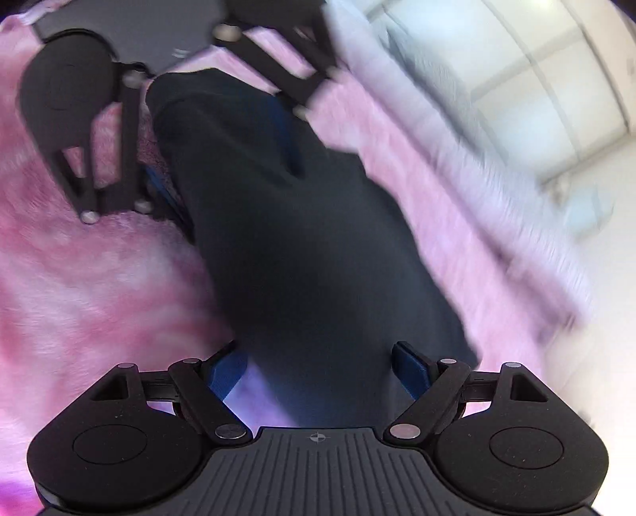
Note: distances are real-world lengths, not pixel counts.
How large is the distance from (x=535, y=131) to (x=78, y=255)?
7.540ft

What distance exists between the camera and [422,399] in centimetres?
7.0

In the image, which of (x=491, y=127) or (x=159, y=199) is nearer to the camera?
(x=159, y=199)

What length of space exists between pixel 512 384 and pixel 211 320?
5.29 inches

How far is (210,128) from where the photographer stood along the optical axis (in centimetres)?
12.6

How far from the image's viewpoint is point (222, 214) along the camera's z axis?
12.3cm

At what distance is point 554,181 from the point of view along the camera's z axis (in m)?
1.647

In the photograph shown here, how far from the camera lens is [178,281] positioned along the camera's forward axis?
0.138 m

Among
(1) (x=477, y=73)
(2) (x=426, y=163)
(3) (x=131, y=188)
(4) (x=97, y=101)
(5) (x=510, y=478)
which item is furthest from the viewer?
(1) (x=477, y=73)

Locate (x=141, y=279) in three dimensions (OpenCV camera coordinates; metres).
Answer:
(-0.086, 0.003, 0.124)

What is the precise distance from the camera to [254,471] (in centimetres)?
4.5

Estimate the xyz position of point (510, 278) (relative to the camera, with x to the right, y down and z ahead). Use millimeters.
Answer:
(569, 14, 758)

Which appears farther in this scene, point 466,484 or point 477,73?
point 477,73

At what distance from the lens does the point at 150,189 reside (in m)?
0.109

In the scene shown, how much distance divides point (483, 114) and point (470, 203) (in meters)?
1.401

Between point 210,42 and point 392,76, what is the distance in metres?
0.676

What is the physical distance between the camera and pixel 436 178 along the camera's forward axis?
0.685m

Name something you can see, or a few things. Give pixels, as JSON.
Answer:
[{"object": "garment", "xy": [302, 246]}]
